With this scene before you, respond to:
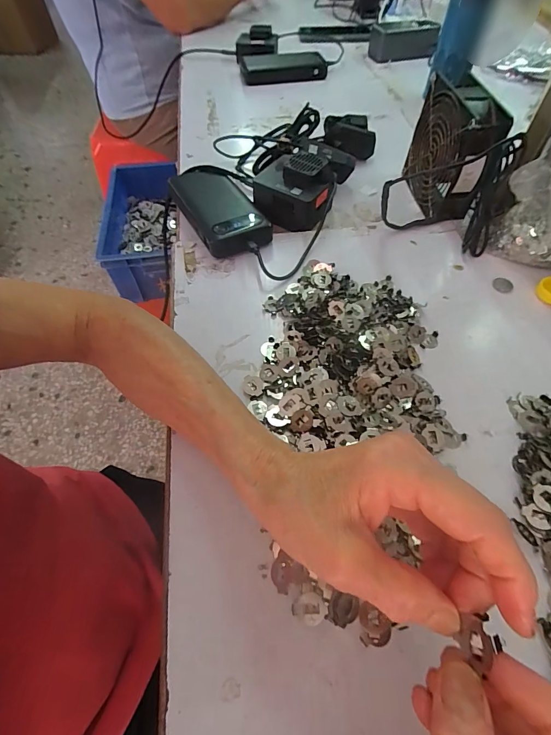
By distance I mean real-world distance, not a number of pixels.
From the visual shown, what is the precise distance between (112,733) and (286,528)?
27.5cm

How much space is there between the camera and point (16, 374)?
1.285 metres

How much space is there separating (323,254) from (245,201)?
0.113 metres

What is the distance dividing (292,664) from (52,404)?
1264 millimetres

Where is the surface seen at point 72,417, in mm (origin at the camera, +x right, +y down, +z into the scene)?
(-660, 163, 1184)

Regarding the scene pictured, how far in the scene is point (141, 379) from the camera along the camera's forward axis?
25.9 cm

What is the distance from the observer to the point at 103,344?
0.275 m

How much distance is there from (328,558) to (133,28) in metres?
1.260

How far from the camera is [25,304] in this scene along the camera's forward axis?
9.84 inches

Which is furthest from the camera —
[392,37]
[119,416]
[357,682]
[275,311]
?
[119,416]

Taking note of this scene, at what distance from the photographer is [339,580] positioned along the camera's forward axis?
0.484ft

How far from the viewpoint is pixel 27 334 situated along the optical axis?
0.244m

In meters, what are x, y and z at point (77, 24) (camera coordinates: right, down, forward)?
(-0.492, -0.850, 0.902)

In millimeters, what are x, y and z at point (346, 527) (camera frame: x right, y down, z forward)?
(30, 68, 154)

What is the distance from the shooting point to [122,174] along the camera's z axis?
2.897 feet

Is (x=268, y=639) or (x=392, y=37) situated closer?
(x=268, y=639)

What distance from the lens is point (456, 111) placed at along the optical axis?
0.381m

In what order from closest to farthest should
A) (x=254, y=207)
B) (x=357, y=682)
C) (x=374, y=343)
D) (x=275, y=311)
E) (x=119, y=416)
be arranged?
(x=357, y=682) → (x=374, y=343) → (x=275, y=311) → (x=254, y=207) → (x=119, y=416)

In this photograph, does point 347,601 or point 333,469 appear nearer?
point 333,469

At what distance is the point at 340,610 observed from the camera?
0.215m

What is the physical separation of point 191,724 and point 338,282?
13.24 inches

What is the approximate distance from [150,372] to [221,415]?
0.224ft

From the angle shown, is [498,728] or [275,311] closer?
[498,728]
